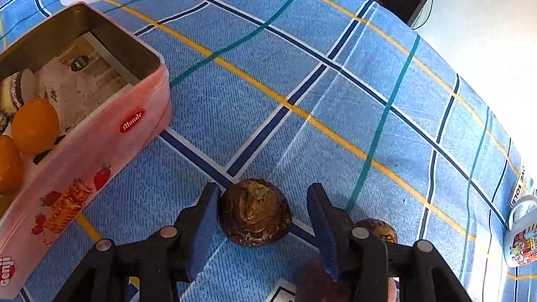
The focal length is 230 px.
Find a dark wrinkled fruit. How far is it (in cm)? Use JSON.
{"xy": [254, 211], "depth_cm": 10.5}
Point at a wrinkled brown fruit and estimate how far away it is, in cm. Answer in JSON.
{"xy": [320, 299], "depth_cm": 7.4}
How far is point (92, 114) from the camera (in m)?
0.127
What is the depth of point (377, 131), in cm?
18.6
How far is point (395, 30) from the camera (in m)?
0.224
